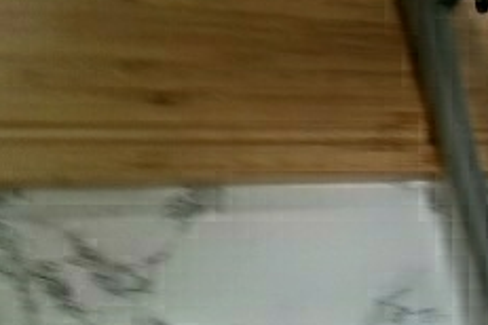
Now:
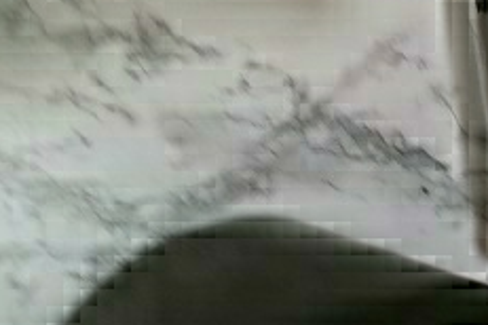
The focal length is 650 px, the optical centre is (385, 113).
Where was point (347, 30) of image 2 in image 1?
[344, 296]
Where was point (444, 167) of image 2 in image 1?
out of view
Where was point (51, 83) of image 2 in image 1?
out of view
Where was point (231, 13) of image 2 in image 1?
[227, 300]
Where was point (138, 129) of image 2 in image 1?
out of view
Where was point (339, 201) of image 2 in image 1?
out of view
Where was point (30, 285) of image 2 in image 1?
out of view
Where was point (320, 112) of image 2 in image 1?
out of view
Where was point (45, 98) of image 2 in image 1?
out of view
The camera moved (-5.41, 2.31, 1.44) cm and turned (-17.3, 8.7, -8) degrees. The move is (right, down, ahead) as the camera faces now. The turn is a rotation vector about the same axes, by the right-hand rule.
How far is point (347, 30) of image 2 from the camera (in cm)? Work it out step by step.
In image 1: (344, 296)
Lens distortion: small
Corrected for the turn = (344, 296) rotated by (17.3, -8.7, 8) degrees = (235, 83)
Disparity in x = 235 − 347 = -112 px
Pixels from centre = 235 − 385 = -150 px
Depth = (focal length × move right − pixels from centre × move ahead) ÷ disparity = (650 × (-5.41) − (-150) × 1.44) ÷ (-112) = (-3516.5 − (-216)) ÷ (-112) = -3300.5 ÷ (-112) = 29.5 cm
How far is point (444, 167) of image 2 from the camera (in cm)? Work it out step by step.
In image 1: out of view, so can't triangulate
Depth ≈ 32.9 cm
